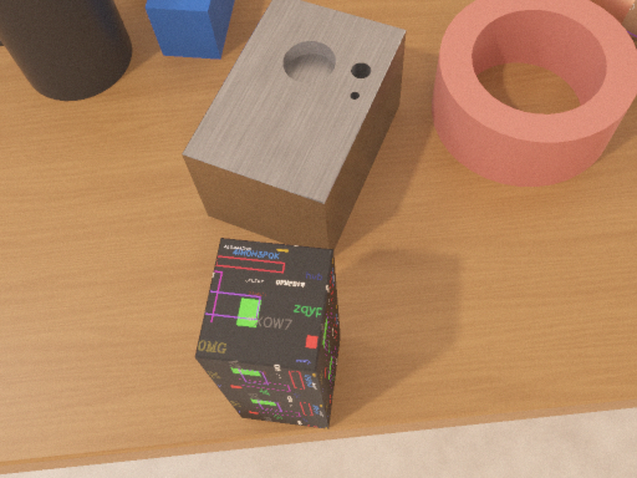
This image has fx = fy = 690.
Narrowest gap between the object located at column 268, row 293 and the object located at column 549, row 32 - 13.2 cm
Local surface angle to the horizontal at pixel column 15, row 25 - 90 degrees
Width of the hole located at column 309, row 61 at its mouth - 2.9 cm
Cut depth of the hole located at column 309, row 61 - 1.1 cm
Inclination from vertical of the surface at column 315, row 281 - 90 degrees
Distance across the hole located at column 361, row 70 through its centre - 1.1 cm
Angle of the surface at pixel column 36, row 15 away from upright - 0 degrees
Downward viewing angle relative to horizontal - 64 degrees
